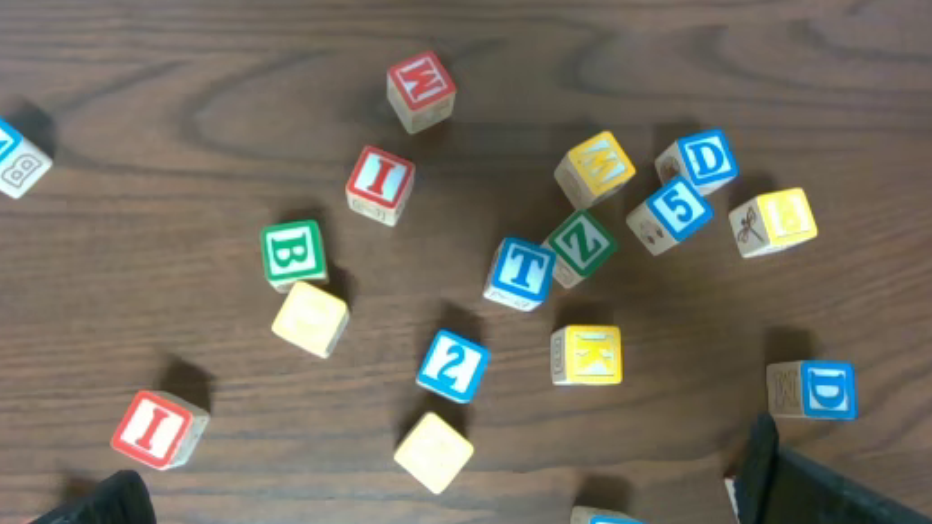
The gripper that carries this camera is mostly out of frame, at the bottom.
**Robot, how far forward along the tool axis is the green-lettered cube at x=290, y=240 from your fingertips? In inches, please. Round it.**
Roughly 9 inches

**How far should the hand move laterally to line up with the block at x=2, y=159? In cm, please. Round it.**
Left: 23 centimeters

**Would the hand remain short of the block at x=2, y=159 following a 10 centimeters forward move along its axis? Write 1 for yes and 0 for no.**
1

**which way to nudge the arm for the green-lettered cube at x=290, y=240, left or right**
Left

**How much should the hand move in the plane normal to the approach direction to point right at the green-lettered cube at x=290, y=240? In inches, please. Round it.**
Left: 3 inches and down: 1 inch

